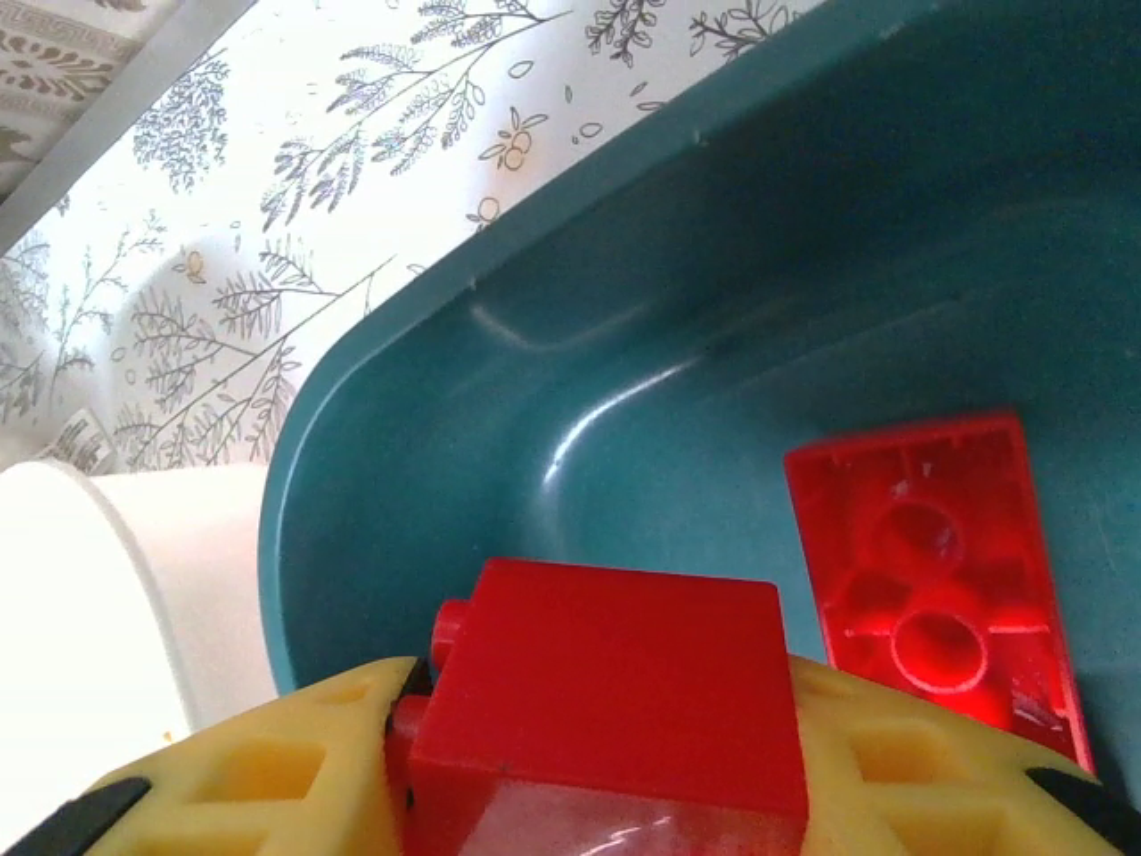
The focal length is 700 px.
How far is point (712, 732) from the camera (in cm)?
6.4
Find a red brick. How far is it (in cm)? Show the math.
Location: (615, 660)
Opposite edges: (426, 707), (794, 707)
Size in the image = 794 - 426 = 368 px
True size ≈ 3.6 cm
Depth = focal length * true size / size in the image = 700 * 3.6 / 368 = 6.8 cm
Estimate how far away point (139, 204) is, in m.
0.241
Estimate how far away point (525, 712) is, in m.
0.066
